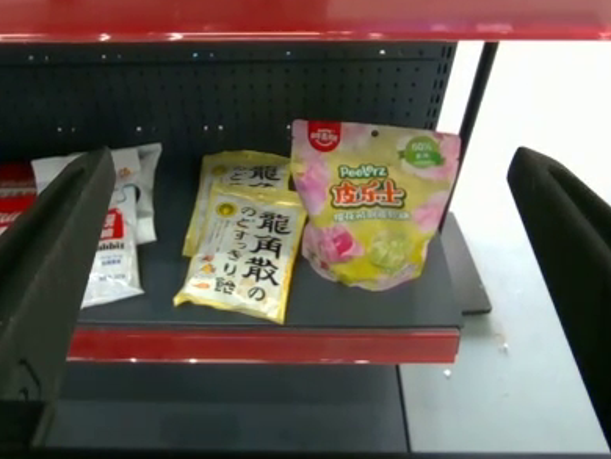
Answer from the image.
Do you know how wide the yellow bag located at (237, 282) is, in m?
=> Best guess: 0.118 meters.
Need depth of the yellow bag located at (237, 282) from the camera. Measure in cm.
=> Its depth is about 60.2 centimeters.
